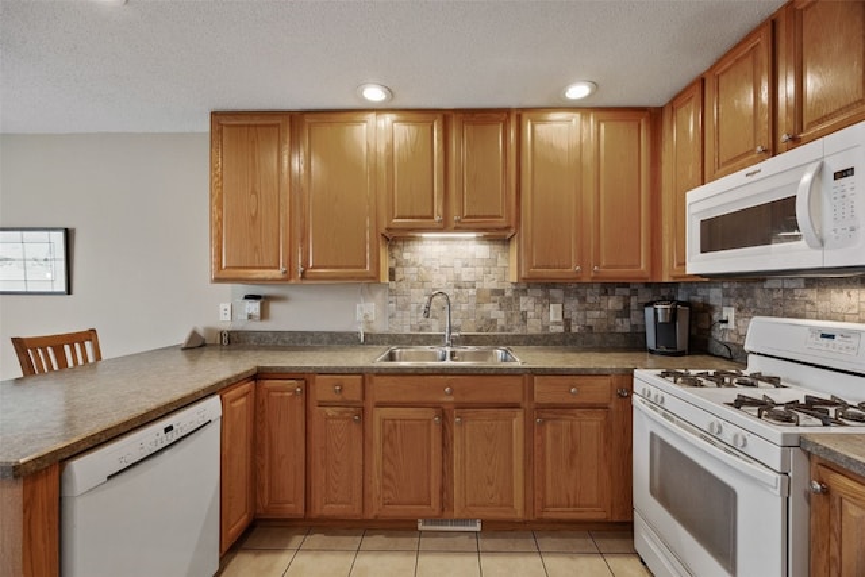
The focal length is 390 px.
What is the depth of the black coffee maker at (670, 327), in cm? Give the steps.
Edge pixels: (667, 299), (667, 354)
Actual size ~ 29.2 cm
Apparent size = 354 - 299 = 55 px
Depth = focal length * actual size / apparent size = 390 * 29.2 / 55 = 207.1 cm
